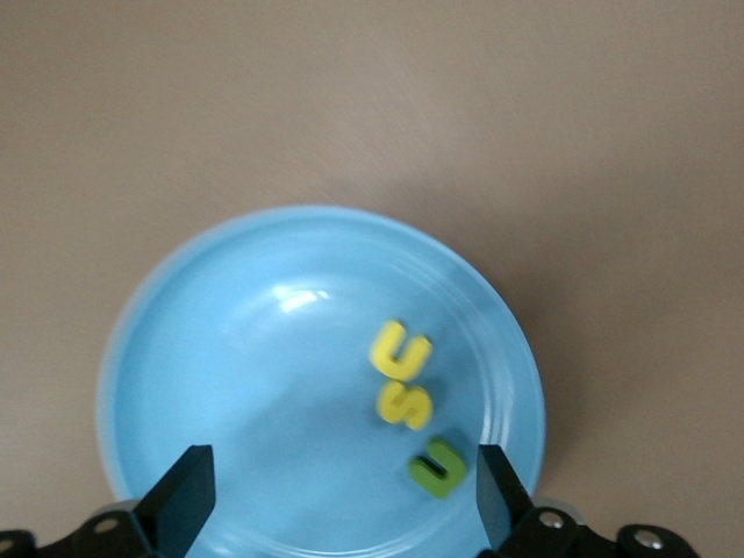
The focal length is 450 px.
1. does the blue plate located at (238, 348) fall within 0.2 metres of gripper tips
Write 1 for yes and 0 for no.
1
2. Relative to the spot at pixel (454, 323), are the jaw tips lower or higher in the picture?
lower
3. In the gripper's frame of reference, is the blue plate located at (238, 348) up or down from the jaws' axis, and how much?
0.027 metres up
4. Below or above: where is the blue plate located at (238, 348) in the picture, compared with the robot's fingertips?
above
